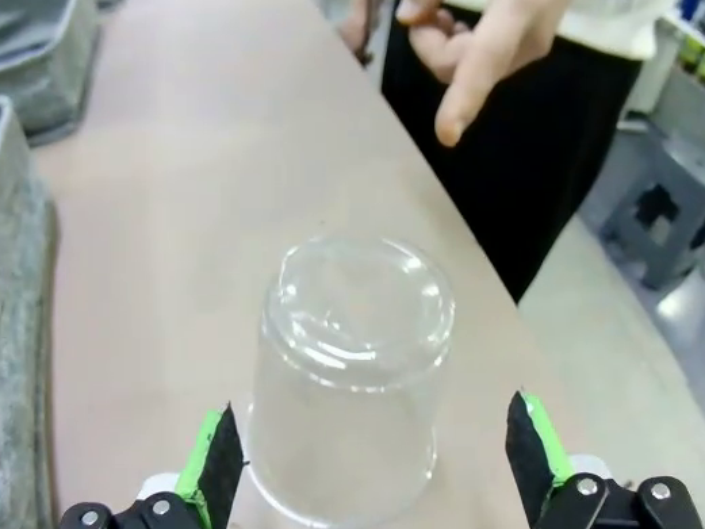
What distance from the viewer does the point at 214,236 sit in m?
0.30

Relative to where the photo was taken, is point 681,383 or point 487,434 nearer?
point 487,434

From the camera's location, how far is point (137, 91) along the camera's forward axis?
423mm

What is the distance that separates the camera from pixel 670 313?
4.936 ft

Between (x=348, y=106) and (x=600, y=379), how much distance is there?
1.23 meters

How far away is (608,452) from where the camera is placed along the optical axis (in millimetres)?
1132

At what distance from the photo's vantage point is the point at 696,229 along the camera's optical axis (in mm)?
1420

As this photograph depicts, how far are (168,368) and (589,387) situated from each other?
132.6 cm

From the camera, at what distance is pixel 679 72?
2.18m

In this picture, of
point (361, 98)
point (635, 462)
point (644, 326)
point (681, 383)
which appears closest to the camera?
point (361, 98)

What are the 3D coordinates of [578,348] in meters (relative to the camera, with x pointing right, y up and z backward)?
(0.678, -0.246, -1.367)

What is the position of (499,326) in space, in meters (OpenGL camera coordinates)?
(0.083, -0.035, -0.269)

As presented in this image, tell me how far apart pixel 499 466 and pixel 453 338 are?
0.07 m

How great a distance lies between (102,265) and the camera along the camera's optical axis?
0.907ft

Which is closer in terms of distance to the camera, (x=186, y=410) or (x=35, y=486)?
(x=35, y=486)

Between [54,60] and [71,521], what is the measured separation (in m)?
0.38

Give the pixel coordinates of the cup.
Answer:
[345, 375]

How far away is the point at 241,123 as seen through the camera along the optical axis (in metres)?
0.39
